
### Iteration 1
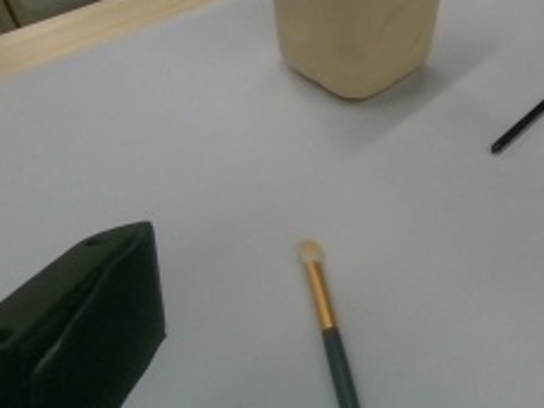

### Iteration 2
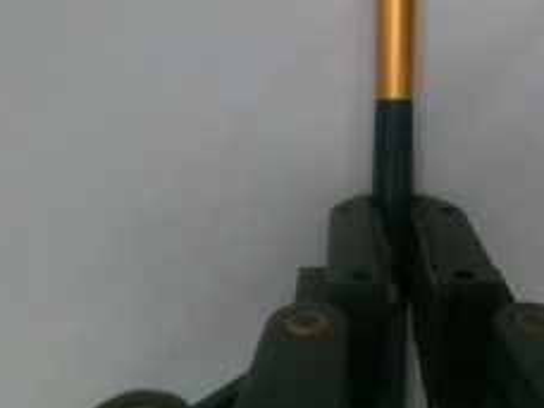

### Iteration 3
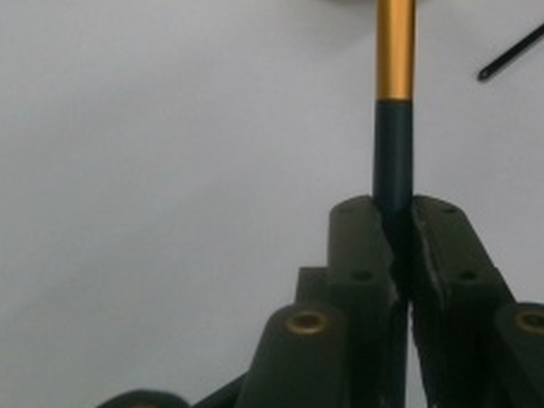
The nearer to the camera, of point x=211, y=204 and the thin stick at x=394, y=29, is the thin stick at x=394, y=29.
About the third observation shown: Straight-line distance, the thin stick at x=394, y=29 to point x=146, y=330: 13.1 cm.
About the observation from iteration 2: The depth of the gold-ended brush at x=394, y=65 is 9.7 cm.
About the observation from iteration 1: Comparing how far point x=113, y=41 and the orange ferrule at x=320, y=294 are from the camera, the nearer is the orange ferrule at x=320, y=294.
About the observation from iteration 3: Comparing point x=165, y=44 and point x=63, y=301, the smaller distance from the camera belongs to point x=63, y=301.
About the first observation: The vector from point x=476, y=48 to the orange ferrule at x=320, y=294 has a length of 23.5 cm.
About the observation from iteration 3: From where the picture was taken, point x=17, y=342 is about 17.1 cm away.
